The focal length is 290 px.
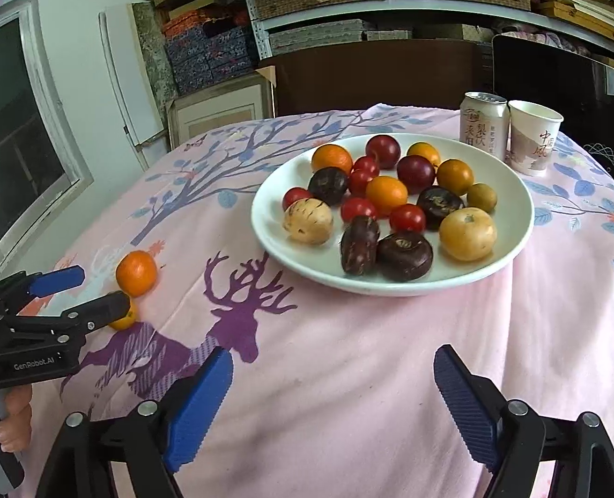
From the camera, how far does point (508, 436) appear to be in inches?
2.04

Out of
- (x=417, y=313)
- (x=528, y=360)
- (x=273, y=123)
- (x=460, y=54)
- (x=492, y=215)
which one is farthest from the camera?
(x=460, y=54)

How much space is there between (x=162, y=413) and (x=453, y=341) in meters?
0.160

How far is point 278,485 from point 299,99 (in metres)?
1.238

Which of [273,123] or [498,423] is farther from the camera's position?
[273,123]

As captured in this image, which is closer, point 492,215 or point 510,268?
point 510,268

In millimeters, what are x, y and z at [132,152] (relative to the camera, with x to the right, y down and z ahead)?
(-894, -505, 1220)

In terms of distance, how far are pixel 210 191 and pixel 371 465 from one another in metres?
0.370

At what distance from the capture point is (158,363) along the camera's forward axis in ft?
0.632

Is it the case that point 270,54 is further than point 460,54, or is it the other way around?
point 270,54

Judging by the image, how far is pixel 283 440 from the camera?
13.5 cm

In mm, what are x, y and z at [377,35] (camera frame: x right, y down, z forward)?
(244, -839, 872)

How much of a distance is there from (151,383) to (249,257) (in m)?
0.139

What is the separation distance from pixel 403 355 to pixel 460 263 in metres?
0.081

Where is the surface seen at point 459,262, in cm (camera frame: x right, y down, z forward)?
(11.0, 0.8, 18.9)

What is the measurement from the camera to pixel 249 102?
44.02 inches

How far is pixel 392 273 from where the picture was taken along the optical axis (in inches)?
7.22

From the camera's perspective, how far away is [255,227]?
0.227 metres

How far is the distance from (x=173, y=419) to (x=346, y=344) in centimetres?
12.6

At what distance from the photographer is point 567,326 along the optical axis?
12.8 cm

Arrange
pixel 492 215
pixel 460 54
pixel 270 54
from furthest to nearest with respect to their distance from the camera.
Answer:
pixel 270 54, pixel 460 54, pixel 492 215

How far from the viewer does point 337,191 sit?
262 millimetres

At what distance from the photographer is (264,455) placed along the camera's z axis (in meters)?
0.129
